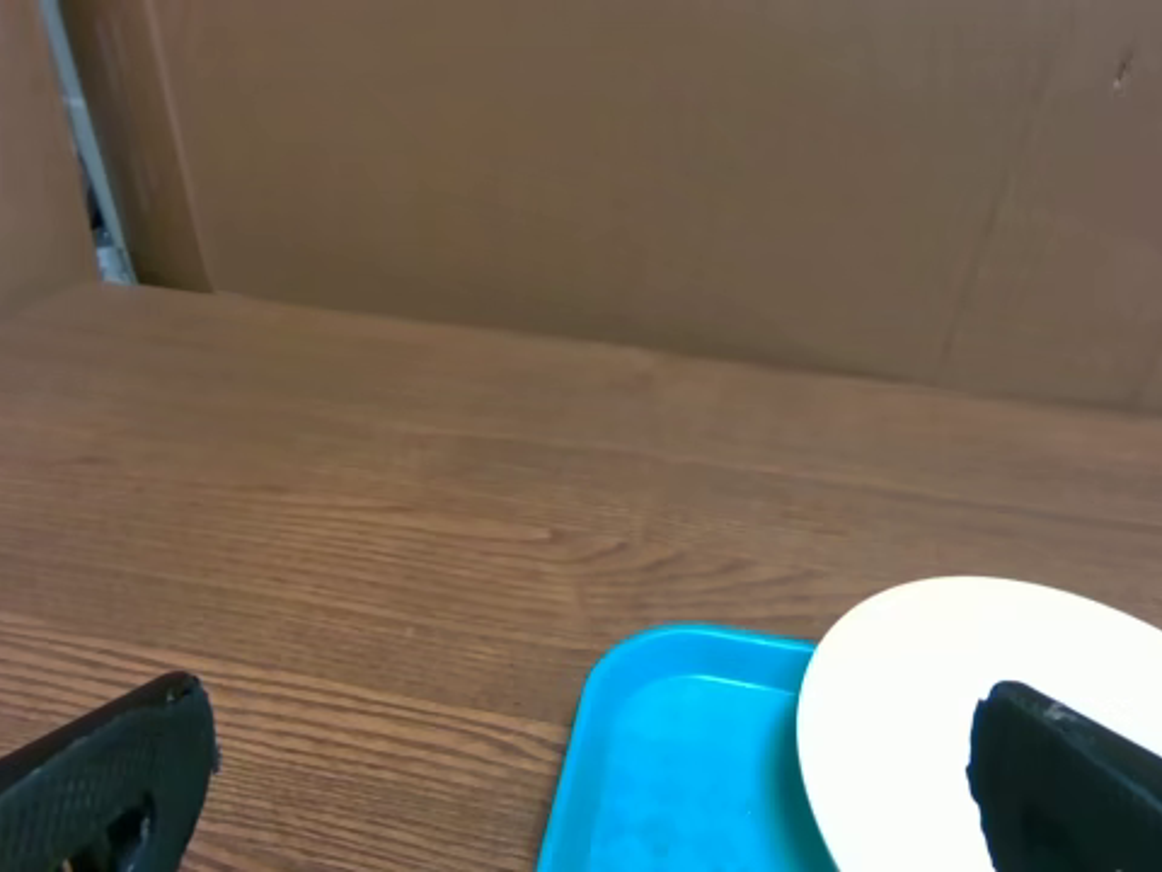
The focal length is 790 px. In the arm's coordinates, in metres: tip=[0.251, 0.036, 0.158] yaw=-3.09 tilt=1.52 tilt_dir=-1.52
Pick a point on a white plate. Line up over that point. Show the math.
White plate: at (942, 638)
Spot straight below the gripper: below the image
Offset right in the image ~ 0.149 m
Offset up in the image ~ 0.163 m
Image right, in the arm's axes = (cos(yaw), sin(yaw)) = (cos(-3.09), sin(-3.09)) = (-0.999, -0.052)
Image up, in the arm's axes = (-sin(yaw), cos(yaw)) = (0.052, -0.999)
Move = offset right * image right + offset up * image up = 0.149 * (-0.999, -0.052) + 0.163 * (0.052, -0.999) = (-0.140, -0.171) m
New position = tip + move = (0.251, 0.036) + (-0.140, -0.171) = (0.111, -0.135) m
Length of the move = sqrt((-0.140)**2 + (-0.171)**2) = 0.221 m
Lined up before moving (within 0.02 m)? 0.221 >= 0.02, so no
